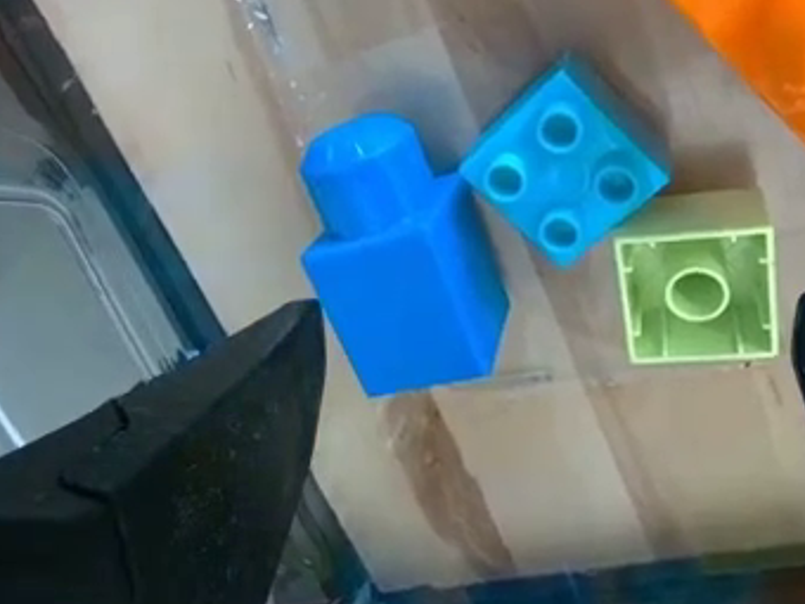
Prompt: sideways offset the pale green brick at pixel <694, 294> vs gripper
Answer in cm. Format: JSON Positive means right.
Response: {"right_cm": 3.0}

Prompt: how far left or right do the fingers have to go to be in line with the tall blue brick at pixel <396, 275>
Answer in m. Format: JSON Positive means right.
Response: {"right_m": -0.034}

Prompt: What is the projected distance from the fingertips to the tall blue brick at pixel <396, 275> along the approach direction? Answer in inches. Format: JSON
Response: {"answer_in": 2.2}

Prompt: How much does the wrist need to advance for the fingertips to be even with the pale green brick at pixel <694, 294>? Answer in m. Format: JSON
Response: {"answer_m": 0.055}

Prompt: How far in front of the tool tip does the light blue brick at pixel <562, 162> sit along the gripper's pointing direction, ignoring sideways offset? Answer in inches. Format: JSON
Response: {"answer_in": 2.3}

